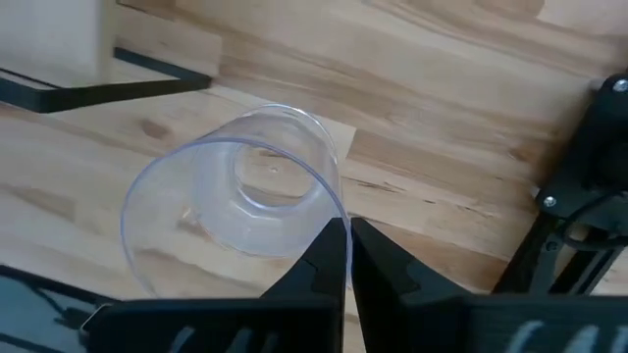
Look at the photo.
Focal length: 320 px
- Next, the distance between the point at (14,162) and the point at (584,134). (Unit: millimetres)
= 594
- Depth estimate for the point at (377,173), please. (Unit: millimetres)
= 325
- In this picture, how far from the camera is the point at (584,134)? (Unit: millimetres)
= 269
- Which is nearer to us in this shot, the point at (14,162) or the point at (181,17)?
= point at (181,17)
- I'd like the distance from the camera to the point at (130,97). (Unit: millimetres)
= 197
